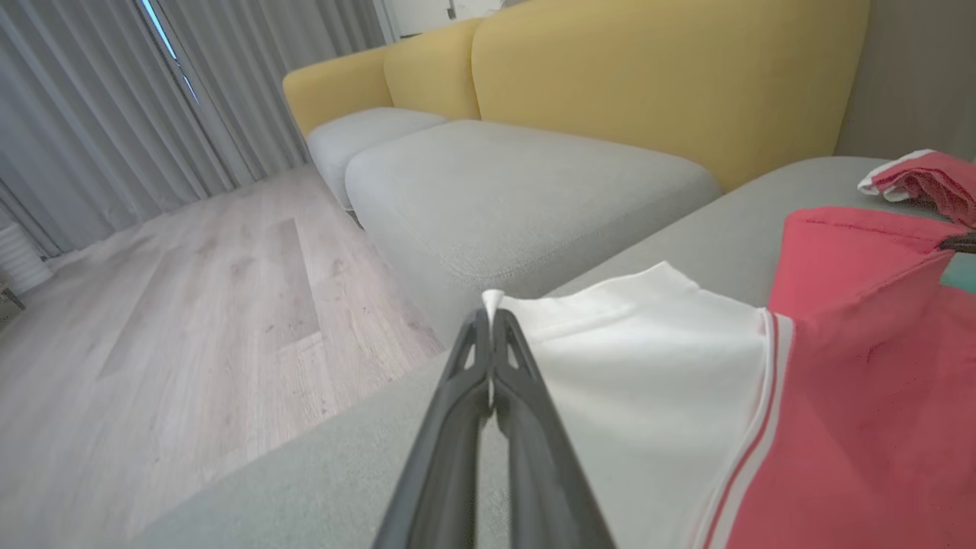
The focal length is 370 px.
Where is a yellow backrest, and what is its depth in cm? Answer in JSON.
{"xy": [710, 81], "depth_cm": 66.7}
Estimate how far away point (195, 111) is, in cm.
264.3
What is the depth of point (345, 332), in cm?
106.8
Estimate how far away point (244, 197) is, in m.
2.612
